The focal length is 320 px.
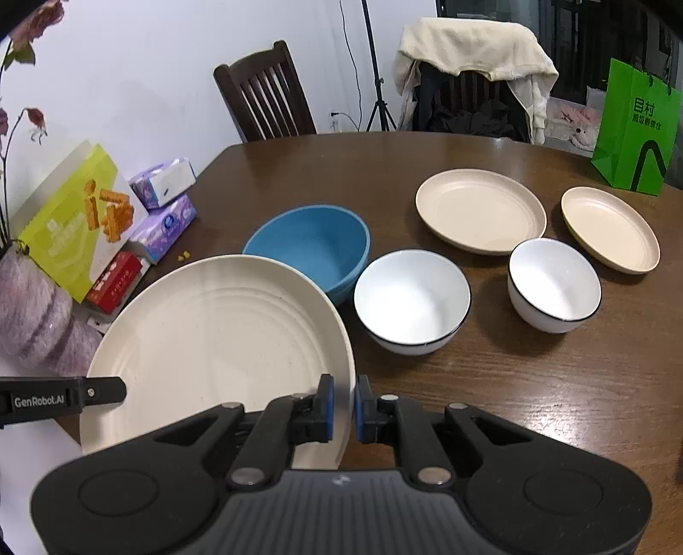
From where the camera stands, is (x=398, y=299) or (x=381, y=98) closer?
(x=398, y=299)

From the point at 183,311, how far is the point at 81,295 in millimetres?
389

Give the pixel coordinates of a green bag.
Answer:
(636, 128)

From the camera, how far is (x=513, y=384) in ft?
0.923

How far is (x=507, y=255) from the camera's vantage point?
376 mm

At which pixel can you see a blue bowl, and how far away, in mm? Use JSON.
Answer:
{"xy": [313, 245], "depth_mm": 405}

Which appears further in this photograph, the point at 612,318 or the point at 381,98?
the point at 381,98

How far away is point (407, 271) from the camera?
0.335 meters

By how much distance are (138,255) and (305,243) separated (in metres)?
0.328

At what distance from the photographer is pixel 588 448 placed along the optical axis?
0.222m

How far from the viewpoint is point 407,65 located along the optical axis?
96.1cm

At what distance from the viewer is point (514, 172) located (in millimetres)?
487

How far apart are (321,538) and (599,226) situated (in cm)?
55.8

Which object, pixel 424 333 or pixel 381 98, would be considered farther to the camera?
pixel 381 98

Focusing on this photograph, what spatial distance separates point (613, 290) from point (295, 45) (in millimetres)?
1353

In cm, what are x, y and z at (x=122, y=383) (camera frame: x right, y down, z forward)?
(-14.5, 5.0, 16.7)

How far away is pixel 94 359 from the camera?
163 millimetres

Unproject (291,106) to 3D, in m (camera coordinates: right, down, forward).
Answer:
(-0.193, -0.738, 0.983)

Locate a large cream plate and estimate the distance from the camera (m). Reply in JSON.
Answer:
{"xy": [217, 337], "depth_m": 0.186}

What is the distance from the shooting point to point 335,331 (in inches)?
6.24
